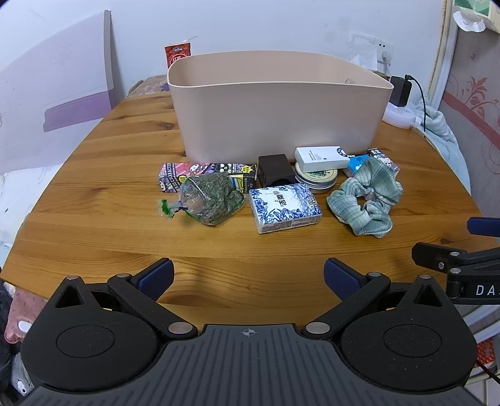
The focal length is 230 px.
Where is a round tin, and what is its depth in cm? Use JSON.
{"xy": [316, 183], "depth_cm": 25.4}
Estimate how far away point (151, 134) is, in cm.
37.1
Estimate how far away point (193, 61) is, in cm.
32.9
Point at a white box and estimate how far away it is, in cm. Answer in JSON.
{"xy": [322, 158], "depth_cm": 25.6}
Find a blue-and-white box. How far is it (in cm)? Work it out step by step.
Location: (284, 207)
Edge pixels: (253, 212), (316, 200)
Size in the image = √((316 - 253)² + (212 - 200)²) = 64 px
True size ≈ 6.5 cm
Distance from the camera = focal length · true size / size in the image = 230 · 6.5 / 64 = 23.4 cm
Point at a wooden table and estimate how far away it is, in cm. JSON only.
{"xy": [94, 225], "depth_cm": 23.2}
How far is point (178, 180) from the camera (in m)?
0.256
